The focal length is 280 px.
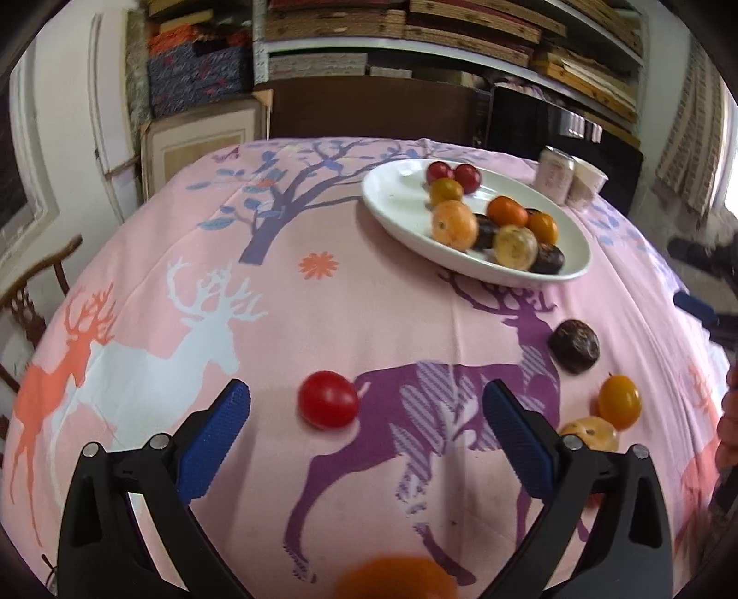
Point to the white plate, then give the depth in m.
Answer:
(401,203), 0.303 m

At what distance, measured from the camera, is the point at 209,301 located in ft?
0.640

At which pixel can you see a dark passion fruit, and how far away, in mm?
(574, 346), 157 mm

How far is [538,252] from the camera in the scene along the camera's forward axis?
0.701ft

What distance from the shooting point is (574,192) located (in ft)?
1.200

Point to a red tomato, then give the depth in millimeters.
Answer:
[329,406], 125 millimeters

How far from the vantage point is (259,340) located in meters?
0.176

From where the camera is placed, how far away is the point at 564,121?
2.564 feet

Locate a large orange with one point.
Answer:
[397,578]

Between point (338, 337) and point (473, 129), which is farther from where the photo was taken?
point (473, 129)

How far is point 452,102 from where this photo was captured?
884mm

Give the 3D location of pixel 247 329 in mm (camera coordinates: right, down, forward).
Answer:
(-80, 17, 181)

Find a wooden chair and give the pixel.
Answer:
(30, 323)

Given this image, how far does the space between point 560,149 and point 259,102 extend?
1256 millimetres

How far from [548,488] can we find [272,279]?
216 mm

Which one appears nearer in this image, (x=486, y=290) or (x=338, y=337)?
(x=338, y=337)

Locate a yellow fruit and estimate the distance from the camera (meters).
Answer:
[591,433], 0.105 meters

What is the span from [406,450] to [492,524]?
0.065 metres

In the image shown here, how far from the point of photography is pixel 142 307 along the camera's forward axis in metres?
0.174

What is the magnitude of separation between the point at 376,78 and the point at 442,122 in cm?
31.9

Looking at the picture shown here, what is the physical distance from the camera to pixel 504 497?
111 mm

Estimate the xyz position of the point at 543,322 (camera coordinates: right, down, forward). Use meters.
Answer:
(0.145, 0.015, 0.197)

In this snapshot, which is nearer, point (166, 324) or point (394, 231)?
point (166, 324)
